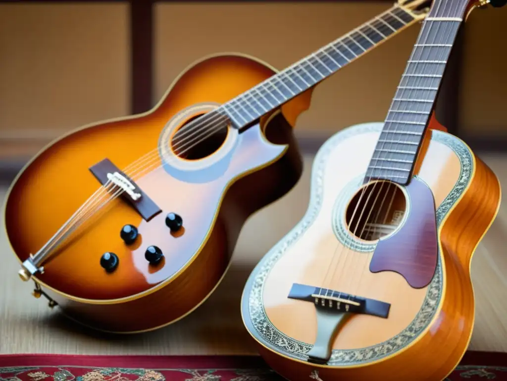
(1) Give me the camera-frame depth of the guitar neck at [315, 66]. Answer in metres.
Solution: ~1.74 m
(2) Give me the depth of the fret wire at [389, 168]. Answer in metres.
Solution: ~1.54 m
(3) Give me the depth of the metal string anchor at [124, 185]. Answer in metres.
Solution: ~1.58 m
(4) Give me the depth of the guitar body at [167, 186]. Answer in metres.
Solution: ~1.59 m
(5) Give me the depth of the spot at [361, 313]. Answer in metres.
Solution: ~1.39 m
